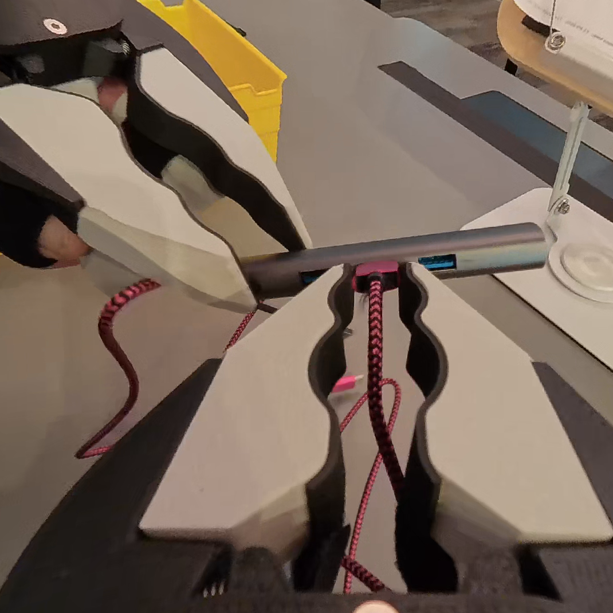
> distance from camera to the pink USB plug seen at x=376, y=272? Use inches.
Depth: 5.5 inches.
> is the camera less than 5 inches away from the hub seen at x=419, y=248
no
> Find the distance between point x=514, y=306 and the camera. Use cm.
I'd estimate 37.9 centimetres.
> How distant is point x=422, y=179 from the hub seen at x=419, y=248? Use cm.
About 37.7 centimetres apart.
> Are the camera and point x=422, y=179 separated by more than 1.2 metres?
no
